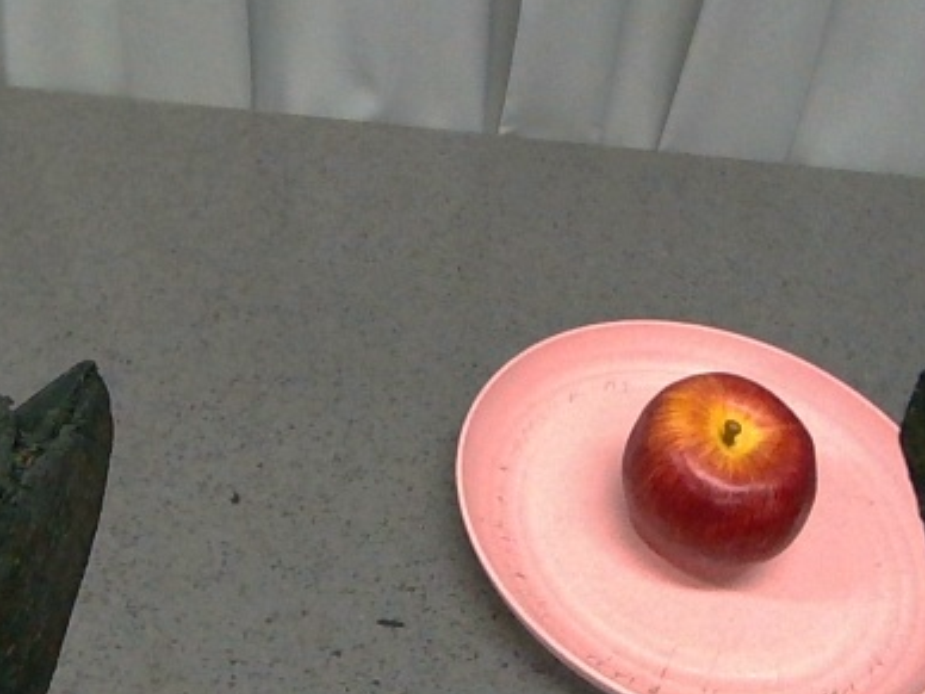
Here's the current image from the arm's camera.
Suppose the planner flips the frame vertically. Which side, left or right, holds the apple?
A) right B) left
A) right
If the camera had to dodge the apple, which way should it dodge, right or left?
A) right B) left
B) left
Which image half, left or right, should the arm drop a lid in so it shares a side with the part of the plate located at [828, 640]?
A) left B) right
B) right
